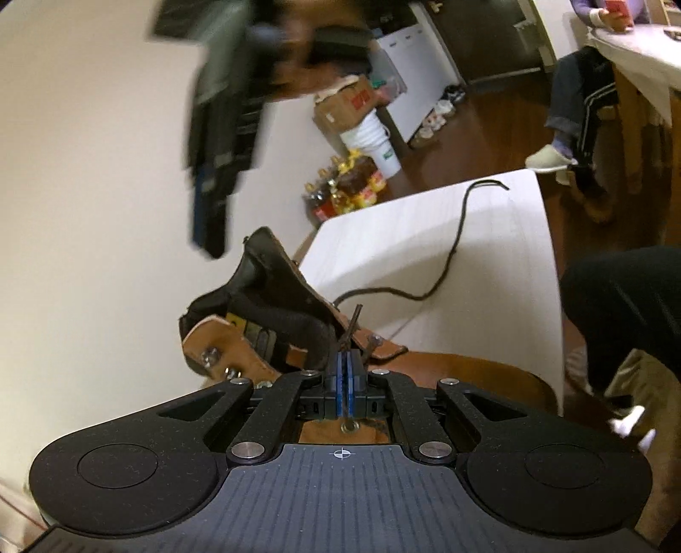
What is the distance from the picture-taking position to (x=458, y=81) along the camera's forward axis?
9.314 ft

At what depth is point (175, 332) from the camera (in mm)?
1398

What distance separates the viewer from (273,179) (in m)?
1.772

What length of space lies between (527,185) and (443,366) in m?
0.324

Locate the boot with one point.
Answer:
(468, 374)

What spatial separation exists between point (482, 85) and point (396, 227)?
3.236m

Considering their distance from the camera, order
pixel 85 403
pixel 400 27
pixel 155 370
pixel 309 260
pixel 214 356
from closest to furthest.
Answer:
pixel 214 356 < pixel 309 260 < pixel 85 403 < pixel 155 370 < pixel 400 27

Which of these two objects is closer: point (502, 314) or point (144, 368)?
point (502, 314)

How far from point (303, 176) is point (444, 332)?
179.6 cm

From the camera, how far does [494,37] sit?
230.1 cm

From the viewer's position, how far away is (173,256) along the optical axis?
1.375 m

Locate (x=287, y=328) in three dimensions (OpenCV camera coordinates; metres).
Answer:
(-0.040, 0.035, 0.226)

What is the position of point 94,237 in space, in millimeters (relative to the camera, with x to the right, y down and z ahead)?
(-1088, -188, 1077)

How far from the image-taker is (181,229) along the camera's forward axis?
1.400 metres

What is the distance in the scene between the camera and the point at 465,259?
1.192 ft

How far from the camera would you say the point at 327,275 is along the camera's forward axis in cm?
49.9

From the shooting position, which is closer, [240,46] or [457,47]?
[240,46]

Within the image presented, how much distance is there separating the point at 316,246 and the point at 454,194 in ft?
0.866
